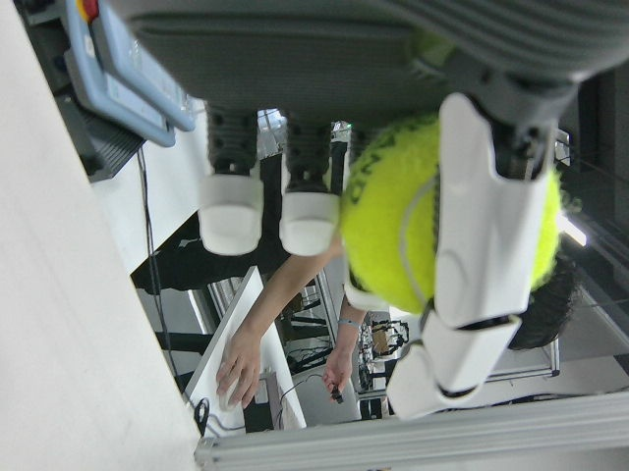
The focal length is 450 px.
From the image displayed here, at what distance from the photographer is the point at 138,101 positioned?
636 mm

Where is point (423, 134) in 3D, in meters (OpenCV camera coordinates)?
(0.025, -0.023, 0.106)

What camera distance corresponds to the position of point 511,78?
0.223 ft

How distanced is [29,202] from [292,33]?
1.502ft

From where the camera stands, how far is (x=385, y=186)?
110mm

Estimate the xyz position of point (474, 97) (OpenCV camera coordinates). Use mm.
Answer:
(27, -23, 76)

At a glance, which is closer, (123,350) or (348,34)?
(348,34)

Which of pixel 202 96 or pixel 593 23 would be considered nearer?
pixel 593 23

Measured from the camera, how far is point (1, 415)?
372 millimetres

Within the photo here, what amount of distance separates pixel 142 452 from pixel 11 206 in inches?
12.53

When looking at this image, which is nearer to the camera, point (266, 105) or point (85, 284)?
point (266, 105)

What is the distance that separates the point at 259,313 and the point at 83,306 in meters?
0.578

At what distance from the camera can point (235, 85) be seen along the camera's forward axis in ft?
0.314

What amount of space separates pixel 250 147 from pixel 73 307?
1.398 feet

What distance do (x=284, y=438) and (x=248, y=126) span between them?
594 millimetres

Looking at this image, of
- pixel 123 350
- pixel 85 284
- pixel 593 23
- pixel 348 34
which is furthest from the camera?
pixel 123 350

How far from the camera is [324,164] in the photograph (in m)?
0.148

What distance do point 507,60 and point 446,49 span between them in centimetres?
1.7

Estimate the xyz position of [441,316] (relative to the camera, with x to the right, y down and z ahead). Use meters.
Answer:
(0.026, 0.017, 0.095)

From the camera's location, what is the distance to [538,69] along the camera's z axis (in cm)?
6.3

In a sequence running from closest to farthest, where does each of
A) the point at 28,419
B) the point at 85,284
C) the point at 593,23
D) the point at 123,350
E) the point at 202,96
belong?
the point at 593,23
the point at 202,96
the point at 28,419
the point at 85,284
the point at 123,350

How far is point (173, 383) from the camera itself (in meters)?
0.633

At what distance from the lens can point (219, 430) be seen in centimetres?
88.1
